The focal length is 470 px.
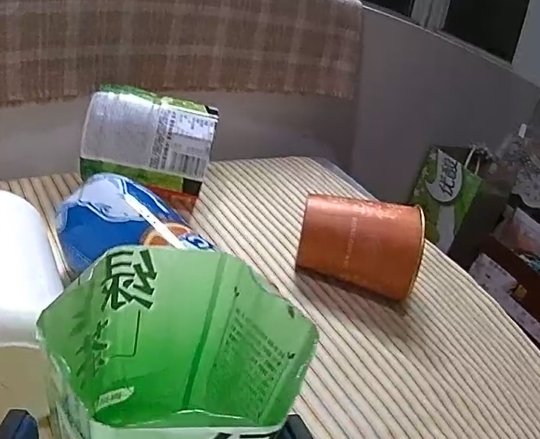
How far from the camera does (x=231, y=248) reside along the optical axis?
1.123 ft

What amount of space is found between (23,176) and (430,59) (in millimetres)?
583

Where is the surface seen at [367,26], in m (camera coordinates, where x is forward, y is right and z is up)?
(0.540, 0.132, 0.242)

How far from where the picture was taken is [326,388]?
9.89 inches

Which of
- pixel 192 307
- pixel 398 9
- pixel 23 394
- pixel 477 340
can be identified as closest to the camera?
pixel 192 307

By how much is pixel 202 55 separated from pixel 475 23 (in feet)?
6.74

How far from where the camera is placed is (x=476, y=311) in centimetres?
38.1

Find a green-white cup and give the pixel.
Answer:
[149,140]

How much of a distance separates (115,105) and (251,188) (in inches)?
6.42

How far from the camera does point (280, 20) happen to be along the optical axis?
45.6 centimetres

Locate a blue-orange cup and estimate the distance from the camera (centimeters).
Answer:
(119, 223), 22.4 centimeters

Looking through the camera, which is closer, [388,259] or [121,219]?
[121,219]

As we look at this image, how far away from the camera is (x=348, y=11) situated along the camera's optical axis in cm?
50.4

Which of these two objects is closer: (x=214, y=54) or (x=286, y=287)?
(x=286, y=287)

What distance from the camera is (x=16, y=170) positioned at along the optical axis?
1.165 feet

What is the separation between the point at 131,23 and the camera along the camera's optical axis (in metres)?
0.36

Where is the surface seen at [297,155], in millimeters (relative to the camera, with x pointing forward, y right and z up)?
(578, 36, 79)

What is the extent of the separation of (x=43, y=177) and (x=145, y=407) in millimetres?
284

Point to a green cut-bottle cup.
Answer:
(172,423)

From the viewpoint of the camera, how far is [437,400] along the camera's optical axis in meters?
0.27
